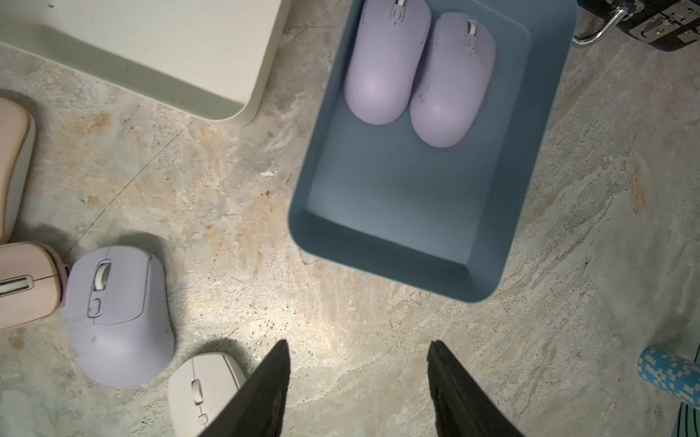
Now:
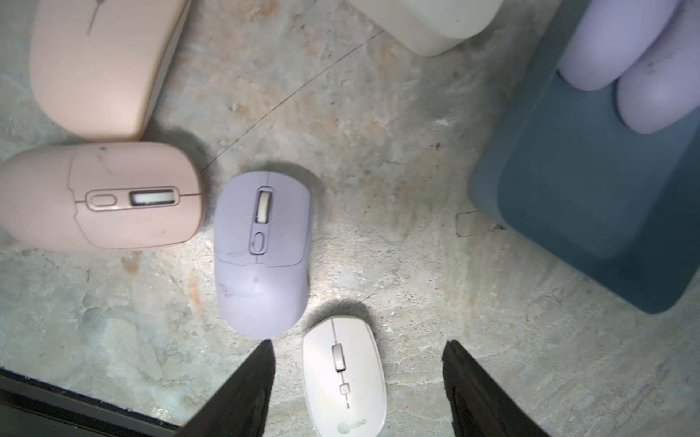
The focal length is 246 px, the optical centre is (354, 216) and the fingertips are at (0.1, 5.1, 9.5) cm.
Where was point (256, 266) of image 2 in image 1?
[94, 327]
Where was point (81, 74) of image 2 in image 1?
out of view
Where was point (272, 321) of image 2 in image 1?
[122, 371]
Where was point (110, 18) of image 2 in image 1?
out of view
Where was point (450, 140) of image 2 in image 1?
[278, 186]
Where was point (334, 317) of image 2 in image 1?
[195, 356]
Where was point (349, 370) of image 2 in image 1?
[206, 401]
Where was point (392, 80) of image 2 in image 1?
[215, 150]
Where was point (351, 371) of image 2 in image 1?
[208, 402]
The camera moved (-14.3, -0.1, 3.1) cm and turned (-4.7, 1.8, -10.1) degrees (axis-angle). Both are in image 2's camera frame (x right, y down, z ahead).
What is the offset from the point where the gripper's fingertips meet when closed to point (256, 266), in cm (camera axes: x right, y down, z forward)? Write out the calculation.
Match in image 1: (94, 327)
Lens distortion: small
Without the rotation = (94, 327) rotated by (4.7, -1.8, 10.1) degrees = (70, 259)
Disparity in x = 70 - 256 = -186 px
Pixels from centre = 70 - 354 = -284 px
Depth = (focal length × move right - pixels from centre × move ahead) / disparity = (246 × (-14.3) - (-284) × 3.1) / (-186) = (-3517.8 - (-880.4)) / (-186) = -2637.4 / (-186) = 14.2 cm
Right of the camera ≈ -5.6 cm
Down from the camera ≈ 2.7 cm
From the fingertips = (right, down, depth) - fingertips = (-5.6, 2.7, 14.2) - (0.1, 5.1, 9.5) = (-5.7, -2.4, 4.7) cm
Between the fingers? no
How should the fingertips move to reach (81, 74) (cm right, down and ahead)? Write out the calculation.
Match in image 1: out of view, so can't triangulate
Estimated depth ≈ 13.1 cm
Right of the camera ≈ -14.6 cm
Down from the camera ≈ -7.1 cm
From the fingertips = (right, down, depth) - fingertips = (-14.6, -7.1, 13.1) - (0.1, 5.1, 9.5) = (-14.7, -12.2, 3.6) cm
Between the fingers? no
